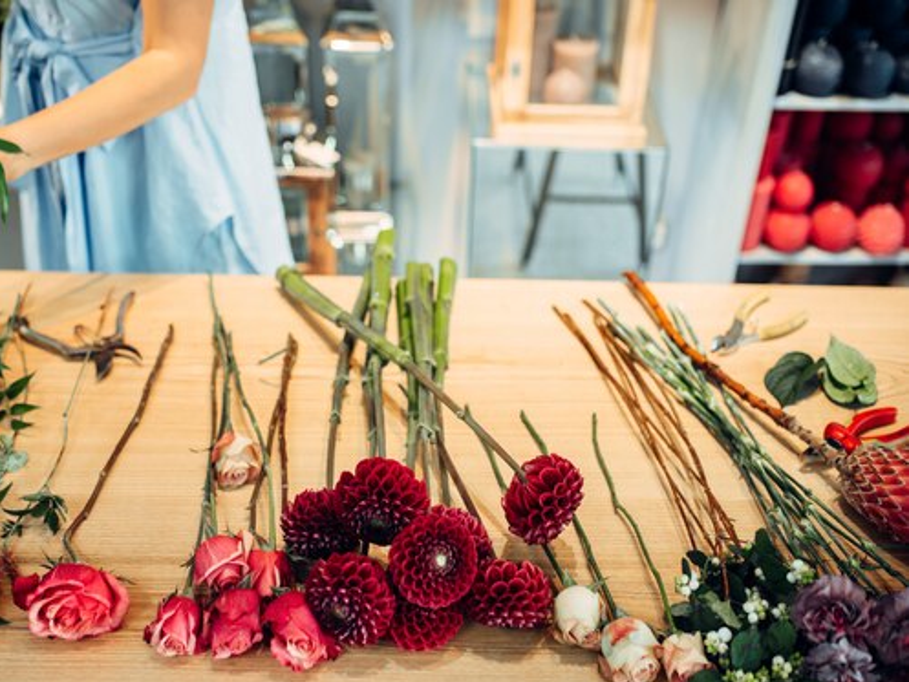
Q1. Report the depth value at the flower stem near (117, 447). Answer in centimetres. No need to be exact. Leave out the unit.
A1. 122

